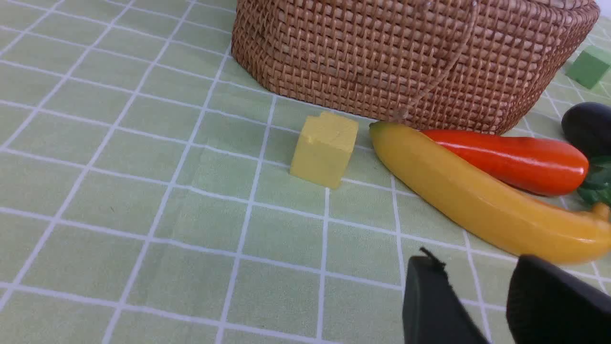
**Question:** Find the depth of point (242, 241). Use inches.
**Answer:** 9.3in

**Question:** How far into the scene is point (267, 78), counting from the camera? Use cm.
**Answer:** 33.2cm

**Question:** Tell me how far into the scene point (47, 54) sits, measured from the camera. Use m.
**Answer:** 0.304m

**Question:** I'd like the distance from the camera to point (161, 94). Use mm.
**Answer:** 308mm

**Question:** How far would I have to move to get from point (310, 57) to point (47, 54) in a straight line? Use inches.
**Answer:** 7.3in

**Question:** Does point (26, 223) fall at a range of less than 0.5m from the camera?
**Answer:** yes

